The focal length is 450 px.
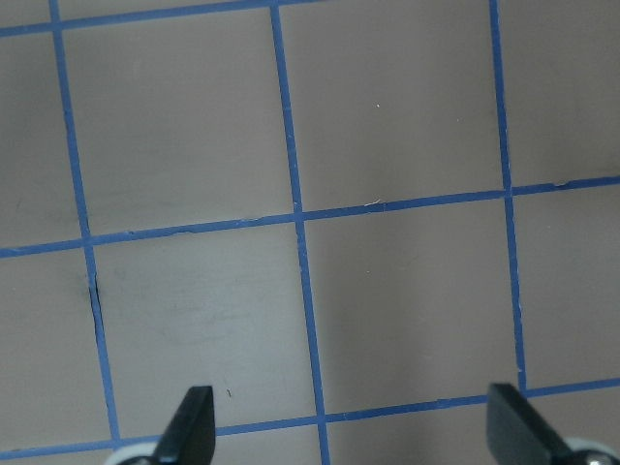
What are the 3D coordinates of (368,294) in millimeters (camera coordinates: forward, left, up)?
(518, -63, -73)

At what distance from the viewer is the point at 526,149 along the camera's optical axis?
1.676 ft

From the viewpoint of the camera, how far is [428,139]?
0.508m

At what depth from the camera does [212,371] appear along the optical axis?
1.706 ft

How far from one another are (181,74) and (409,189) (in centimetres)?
28.6

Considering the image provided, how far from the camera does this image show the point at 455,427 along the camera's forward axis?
53.0 centimetres

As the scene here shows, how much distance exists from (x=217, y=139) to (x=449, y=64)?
0.895 feet

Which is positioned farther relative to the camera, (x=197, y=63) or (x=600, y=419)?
(x=600, y=419)

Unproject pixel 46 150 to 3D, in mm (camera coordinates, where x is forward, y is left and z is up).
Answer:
(499, 300, 91)

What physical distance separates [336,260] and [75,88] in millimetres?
349

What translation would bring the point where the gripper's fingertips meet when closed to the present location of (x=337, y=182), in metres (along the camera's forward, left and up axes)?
(0.348, -0.015, 0.114)

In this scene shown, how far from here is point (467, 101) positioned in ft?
1.660

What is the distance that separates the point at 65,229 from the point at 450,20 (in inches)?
19.38

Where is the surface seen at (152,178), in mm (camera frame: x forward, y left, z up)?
(504, 182, 60)

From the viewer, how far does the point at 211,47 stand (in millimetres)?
496

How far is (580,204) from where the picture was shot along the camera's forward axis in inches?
20.34

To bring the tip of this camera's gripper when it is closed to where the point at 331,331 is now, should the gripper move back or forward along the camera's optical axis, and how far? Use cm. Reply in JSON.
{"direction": "forward", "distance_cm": 35.9}

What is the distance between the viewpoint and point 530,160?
1.679ft

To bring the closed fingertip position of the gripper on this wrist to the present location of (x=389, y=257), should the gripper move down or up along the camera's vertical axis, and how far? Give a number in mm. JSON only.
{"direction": "up", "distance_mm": 29}

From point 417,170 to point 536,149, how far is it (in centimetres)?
13.9

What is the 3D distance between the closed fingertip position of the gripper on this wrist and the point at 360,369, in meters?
0.379

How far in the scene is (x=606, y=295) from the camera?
52.4 centimetres

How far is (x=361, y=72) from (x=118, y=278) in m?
0.361
